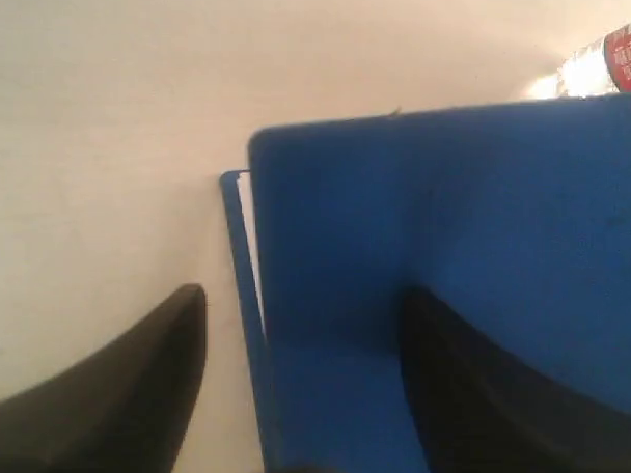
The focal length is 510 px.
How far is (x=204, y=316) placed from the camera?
0.375 ft

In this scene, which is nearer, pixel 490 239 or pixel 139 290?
pixel 490 239

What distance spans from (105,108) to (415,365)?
0.530ft

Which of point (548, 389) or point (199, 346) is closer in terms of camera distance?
point (548, 389)

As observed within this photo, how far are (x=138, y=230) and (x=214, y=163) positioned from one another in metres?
0.045

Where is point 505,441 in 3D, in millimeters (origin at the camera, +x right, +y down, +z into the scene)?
(24, 26, 67)

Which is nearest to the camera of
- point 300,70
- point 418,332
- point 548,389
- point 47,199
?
point 548,389

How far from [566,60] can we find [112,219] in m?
0.377

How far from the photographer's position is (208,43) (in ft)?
0.776

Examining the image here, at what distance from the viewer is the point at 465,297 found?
0.411ft

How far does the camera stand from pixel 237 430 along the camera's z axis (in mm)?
203

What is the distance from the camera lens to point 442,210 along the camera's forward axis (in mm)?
119

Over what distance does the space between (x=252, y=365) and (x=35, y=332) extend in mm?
79

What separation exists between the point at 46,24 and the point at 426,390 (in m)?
0.196

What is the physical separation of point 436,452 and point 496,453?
0.031 m

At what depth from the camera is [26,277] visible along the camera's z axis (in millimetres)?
177

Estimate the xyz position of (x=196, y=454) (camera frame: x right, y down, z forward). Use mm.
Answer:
(-43, 80, 193)

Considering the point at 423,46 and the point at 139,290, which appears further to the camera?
the point at 423,46

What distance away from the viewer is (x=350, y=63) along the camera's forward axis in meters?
0.282

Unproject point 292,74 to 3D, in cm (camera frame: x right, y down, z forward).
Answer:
(-1.2, -8.3, 25.8)

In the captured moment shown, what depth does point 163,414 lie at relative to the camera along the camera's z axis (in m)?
0.086

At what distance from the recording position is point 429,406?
10.2 cm

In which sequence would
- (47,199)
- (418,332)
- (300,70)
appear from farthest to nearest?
(300,70)
(47,199)
(418,332)
